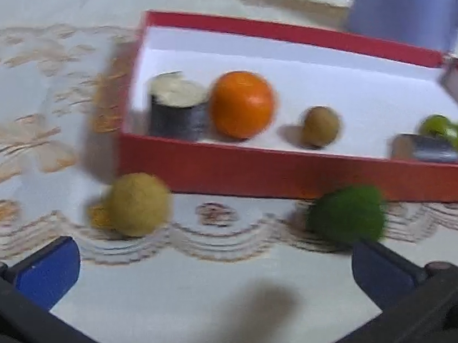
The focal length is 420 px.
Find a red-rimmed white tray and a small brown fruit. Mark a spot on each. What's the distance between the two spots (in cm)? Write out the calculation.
Red-rimmed white tray: pixel (381, 85), depth ≈ 35.8 cm
Small brown fruit: pixel (322, 123), depth ≈ 24.9 cm
Gap across the image ≈ 9.5 cm
Depth gap = 35.8 − 24.9 = 10.9 cm
Straight-line distance = √(gap across the image² + depth gap²) = √(9.5² + 10.9²) = 14.5 cm
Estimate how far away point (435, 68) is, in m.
0.384
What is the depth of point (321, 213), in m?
0.190
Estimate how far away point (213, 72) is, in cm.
32.6
